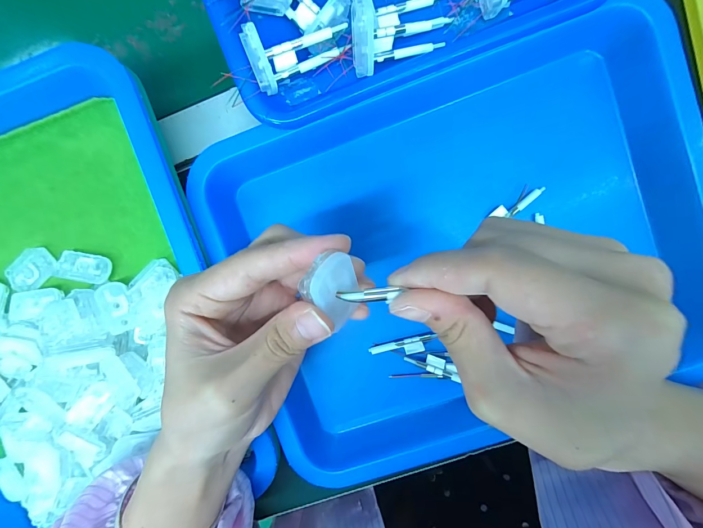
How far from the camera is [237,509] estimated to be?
0.670ft

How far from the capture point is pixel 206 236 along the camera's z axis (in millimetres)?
223

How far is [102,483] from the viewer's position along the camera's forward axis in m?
0.204

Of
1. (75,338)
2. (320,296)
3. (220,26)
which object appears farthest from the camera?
(75,338)

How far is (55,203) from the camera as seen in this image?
241 mm

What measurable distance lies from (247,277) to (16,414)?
263 mm

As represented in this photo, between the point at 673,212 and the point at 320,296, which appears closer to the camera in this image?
the point at 320,296

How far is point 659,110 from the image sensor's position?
206mm

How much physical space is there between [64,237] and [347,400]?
0.257m

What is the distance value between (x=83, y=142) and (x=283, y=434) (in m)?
0.262

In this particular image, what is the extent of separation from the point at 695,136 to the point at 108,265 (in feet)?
1.344

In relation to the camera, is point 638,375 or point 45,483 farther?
point 45,483

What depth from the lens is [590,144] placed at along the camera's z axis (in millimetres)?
234

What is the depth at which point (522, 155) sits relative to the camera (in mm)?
246

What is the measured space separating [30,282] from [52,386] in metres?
0.081

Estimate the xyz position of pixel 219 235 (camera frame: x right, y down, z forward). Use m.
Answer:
(-0.094, -0.021, 0.225)

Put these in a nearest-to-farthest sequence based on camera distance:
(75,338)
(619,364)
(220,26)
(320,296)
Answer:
(619,364), (320,296), (220,26), (75,338)

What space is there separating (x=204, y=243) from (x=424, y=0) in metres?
0.220

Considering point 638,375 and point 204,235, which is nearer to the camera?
point 638,375

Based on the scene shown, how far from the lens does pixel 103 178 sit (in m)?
0.238

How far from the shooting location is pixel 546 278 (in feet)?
0.290

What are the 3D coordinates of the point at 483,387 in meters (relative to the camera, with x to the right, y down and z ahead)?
(0.046, 0.043, 0.110)

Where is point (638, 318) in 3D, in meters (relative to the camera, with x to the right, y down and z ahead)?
(0.073, 0.014, 0.080)
